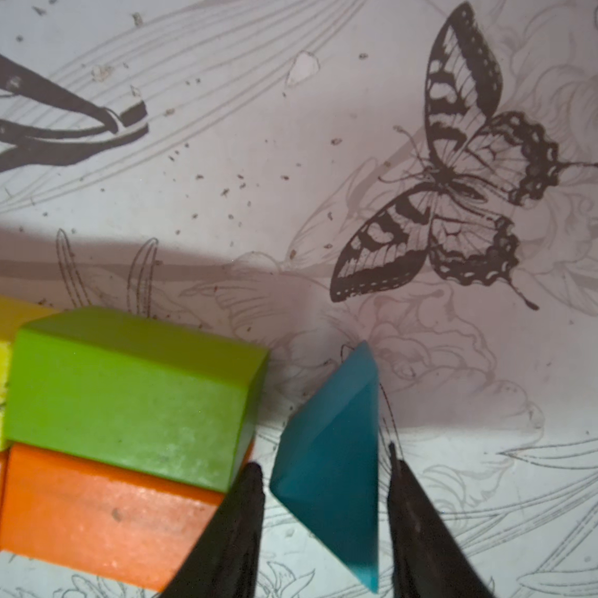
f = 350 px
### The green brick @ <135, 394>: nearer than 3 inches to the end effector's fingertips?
Yes.

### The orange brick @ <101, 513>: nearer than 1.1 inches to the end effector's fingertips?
No.

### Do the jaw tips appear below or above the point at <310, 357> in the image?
The jaw tips appear below the point at <310, 357> in the image.

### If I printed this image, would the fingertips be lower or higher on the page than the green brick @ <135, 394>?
In the image, the fingertips appear lower than the green brick @ <135, 394>.

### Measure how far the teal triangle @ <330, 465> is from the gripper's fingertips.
1.0 centimetres away.

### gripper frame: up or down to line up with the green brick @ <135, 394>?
Move up.

